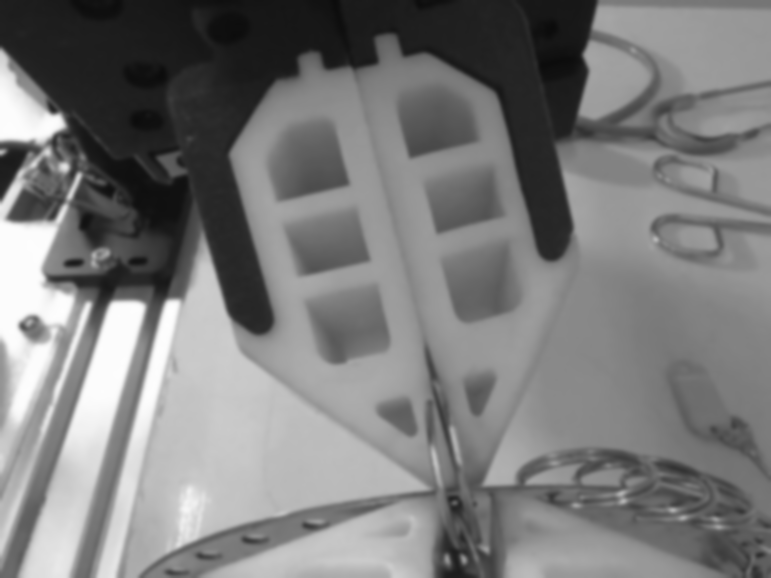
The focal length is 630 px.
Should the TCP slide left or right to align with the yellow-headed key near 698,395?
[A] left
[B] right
[B]
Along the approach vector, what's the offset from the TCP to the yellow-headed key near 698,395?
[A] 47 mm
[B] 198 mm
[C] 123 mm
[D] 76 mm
[B]
